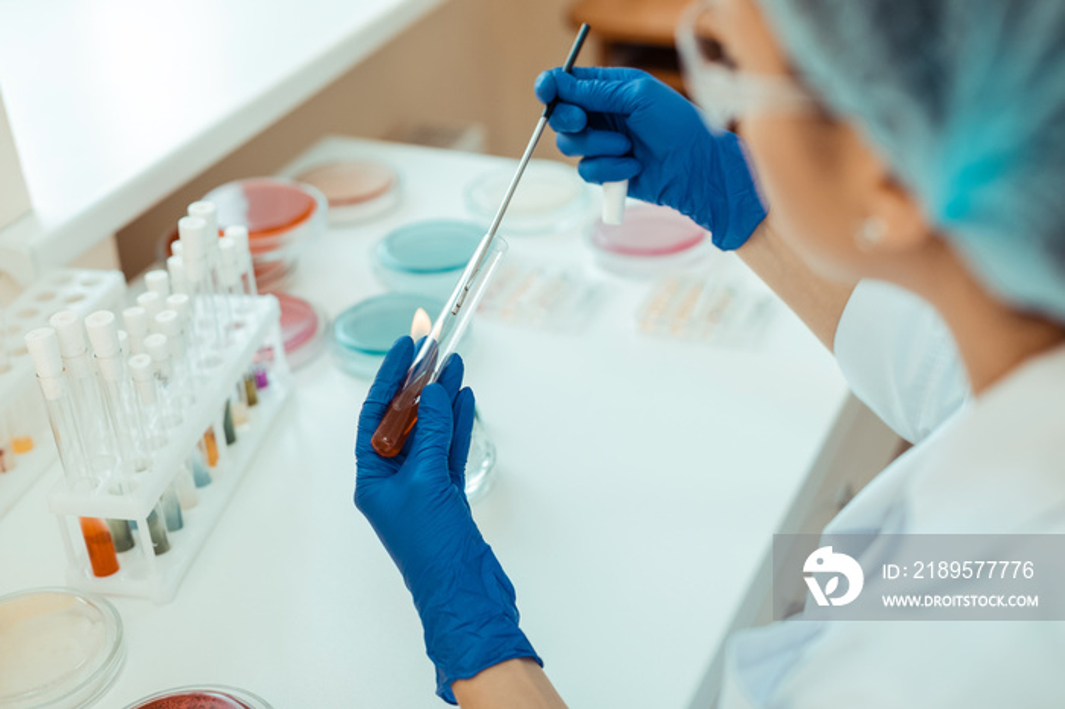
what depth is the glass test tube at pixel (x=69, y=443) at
90.9 cm.

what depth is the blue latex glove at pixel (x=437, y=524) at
86.9 cm.

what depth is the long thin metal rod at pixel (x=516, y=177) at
96.4 cm.

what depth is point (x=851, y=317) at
98.9 cm.

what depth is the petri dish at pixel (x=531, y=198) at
132.6 cm.

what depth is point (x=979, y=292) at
74.3 cm.

